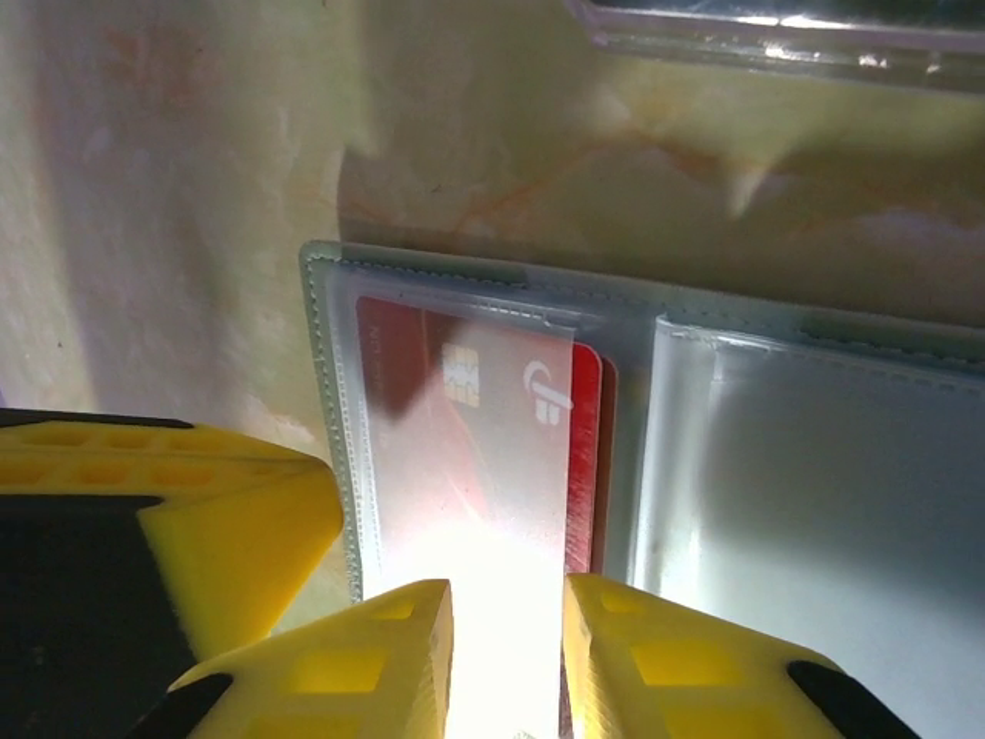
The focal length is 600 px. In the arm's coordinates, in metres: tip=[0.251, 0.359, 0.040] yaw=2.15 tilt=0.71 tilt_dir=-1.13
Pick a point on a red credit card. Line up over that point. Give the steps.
Red credit card: pixel (462, 445)
Where the gripper would land: (576, 546)
Error right in the picture: about -0.025 m
Error up in the picture: about 0.013 m
Picture right, in the arm's axes = (cos(yaw), sin(yaw)) = (cos(2.15), sin(2.15)) = (-0.547, 0.837)
Picture up, in the arm's axes = (-sin(yaw), cos(yaw)) = (-0.837, -0.547)
Move = error right * picture right + error up * picture up = -0.025 * (-0.547, 0.837) + 0.013 * (-0.837, -0.547) = (0.003, -0.028) m
Target = tip + move = (0.251, 0.359) + (0.003, -0.028) = (0.254, 0.331) m
Distance to move = sqrt(0.003^2 + (-0.028)^2) = 0.028 m
Lined up before the move (within 0.02 m)? 0.028 >= 0.02, so no
